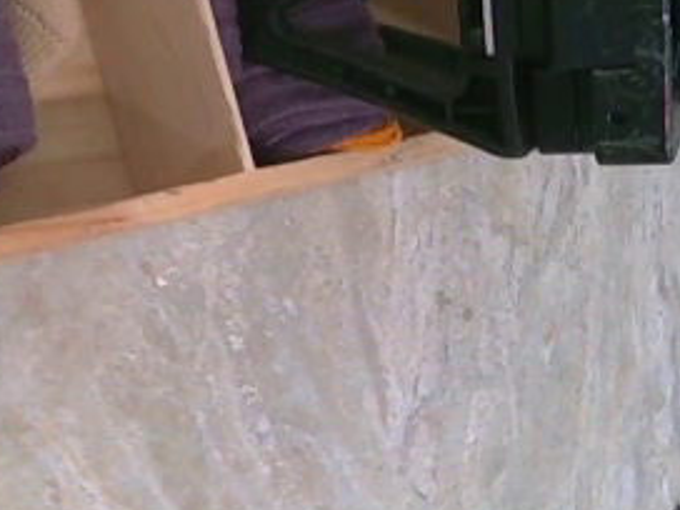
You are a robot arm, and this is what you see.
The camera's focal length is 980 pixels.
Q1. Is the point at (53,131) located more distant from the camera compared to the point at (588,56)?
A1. yes

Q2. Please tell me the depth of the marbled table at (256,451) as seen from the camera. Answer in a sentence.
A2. Its depth is about 280 millimeters.

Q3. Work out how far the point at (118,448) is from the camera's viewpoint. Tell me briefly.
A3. Estimated at 248 millimeters.

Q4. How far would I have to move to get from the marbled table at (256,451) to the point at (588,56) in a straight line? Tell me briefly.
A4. roughly 146 millimeters

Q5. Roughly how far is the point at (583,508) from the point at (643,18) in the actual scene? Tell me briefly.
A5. Just about 245 millimeters.

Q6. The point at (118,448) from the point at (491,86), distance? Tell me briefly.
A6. Best guess: 128 millimeters.

